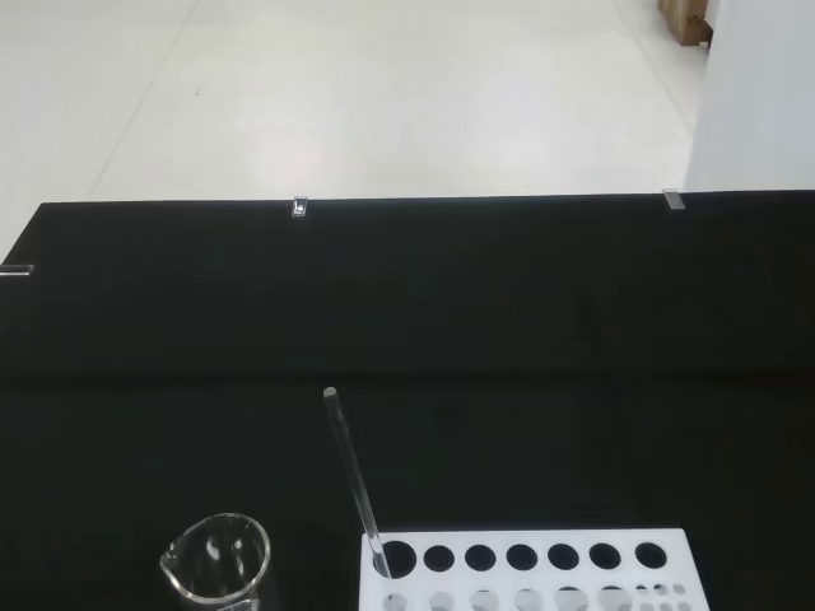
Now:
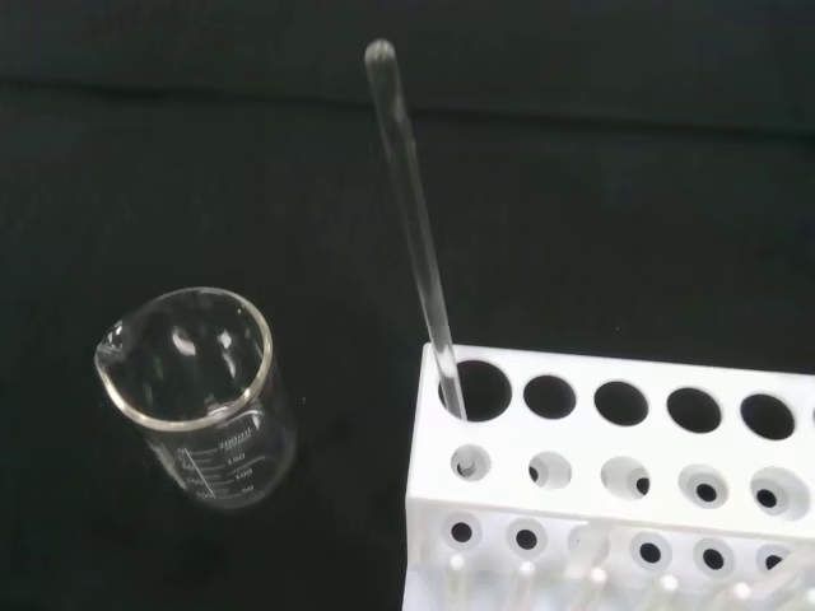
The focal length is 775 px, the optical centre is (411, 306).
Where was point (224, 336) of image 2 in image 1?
[238, 543]
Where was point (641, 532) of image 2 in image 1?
out of view
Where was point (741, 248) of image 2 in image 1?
[566, 453]
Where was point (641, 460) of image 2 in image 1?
[493, 591]
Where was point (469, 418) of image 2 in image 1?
[392, 576]
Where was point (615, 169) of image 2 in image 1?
[483, 406]
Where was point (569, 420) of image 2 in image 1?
[450, 571]
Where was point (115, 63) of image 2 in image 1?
[133, 359]
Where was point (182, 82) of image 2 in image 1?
[183, 369]
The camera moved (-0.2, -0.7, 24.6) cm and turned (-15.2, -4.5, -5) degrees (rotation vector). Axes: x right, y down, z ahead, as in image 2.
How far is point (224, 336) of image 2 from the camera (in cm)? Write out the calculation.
Same point in image 1: (238, 543)
Lens distortion: small
Corrected for the turn = (238, 543) rotated by (15.2, 4.5, 5) degrees = (297, 316)
Disparity in x = 297 - 224 = 73 px
Pixels from centre = 297 - 411 = -114 px
Depth = (focal length × move right - pixels from centre × move ahead) / disparity = (775 × (-0.2) - (-114) × 24.6) / 73 = (-155 - (-2804.4)) / 73 = 2649.4 / 73 = 36.3 cm
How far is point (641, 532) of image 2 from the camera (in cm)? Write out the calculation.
Same point in image 1: out of view, so can't triangulate
Depth ≈ 36.9 cm
